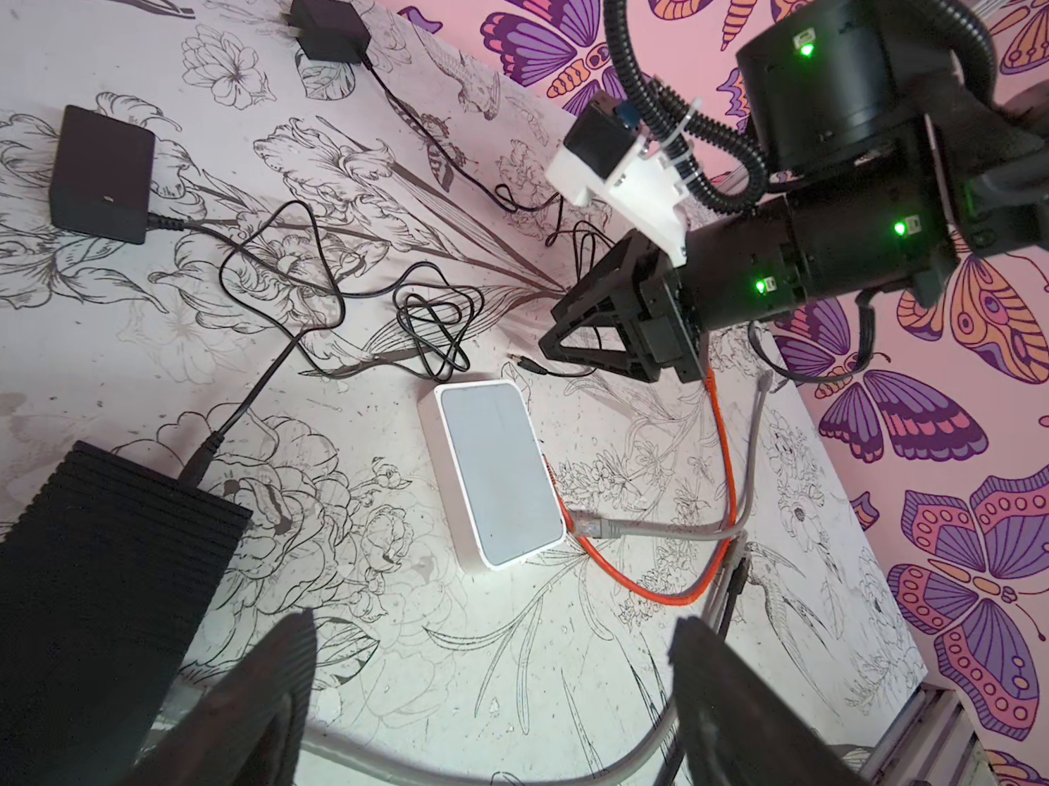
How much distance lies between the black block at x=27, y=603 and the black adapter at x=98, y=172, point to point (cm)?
approximately 16.9 centimeters
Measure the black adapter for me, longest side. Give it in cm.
approximately 5.4 centimeters
